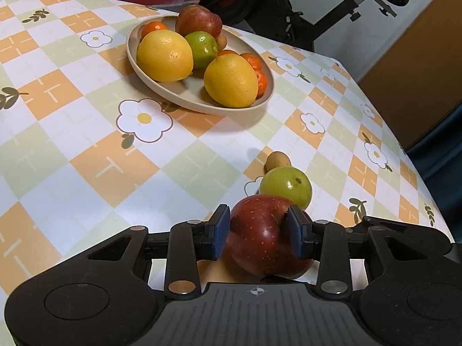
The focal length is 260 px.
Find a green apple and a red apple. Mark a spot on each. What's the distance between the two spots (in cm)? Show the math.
Green apple: at (287, 182), depth ≈ 21.3 cm
Red apple: at (258, 241), depth ≈ 14.3 cm
Difference across the image ≈ 3.5 cm
Depth difference = 21.3 − 14.3 = 7.0 cm
Total distance = √(difference across the image² + depth difference²) = √(3.5² + 7.0²) = 7.8 cm
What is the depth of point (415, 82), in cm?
75.2
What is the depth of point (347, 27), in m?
1.267
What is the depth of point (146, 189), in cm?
19.0
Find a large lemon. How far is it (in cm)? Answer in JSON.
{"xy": [164, 54], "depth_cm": 22.9}
